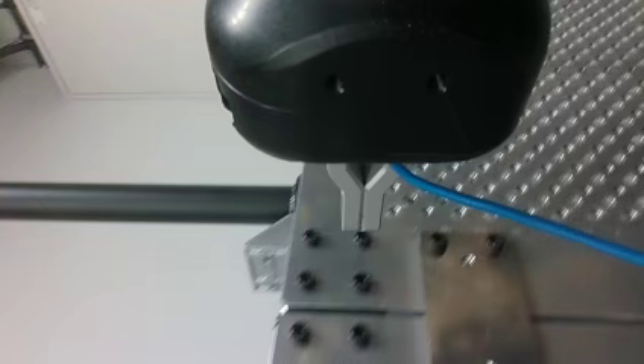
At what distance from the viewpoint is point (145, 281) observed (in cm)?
105.9

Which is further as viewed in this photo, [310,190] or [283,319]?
[310,190]

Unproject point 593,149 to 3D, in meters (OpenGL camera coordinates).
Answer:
(0.183, 0.032, -0.319)

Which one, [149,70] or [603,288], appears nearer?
[603,288]

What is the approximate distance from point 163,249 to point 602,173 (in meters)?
1.017

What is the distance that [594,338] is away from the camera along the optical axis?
22.4 centimetres

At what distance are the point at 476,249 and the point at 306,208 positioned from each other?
10.5 cm

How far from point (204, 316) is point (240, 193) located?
72.2 centimetres

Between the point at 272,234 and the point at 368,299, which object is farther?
the point at 272,234

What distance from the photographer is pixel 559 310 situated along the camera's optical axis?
0.236m

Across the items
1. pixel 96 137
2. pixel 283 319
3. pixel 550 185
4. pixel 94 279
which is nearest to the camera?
pixel 283 319

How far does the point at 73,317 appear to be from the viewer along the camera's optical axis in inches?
39.08

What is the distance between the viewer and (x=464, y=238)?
26.4cm

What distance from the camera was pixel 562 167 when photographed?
308mm

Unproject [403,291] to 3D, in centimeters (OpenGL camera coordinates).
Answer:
(4.1, -5.1, -24.7)

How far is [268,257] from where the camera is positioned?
0.300m

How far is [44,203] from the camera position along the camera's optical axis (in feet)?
1.152

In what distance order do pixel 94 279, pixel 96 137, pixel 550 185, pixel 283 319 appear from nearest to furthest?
pixel 283 319, pixel 550 185, pixel 94 279, pixel 96 137

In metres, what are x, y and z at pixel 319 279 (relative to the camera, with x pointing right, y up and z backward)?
(-0.004, -0.046, -0.255)

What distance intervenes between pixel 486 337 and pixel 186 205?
22.7cm

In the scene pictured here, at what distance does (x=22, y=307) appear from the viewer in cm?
101.6

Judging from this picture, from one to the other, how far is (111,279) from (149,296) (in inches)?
4.38

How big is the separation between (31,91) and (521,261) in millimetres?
1865
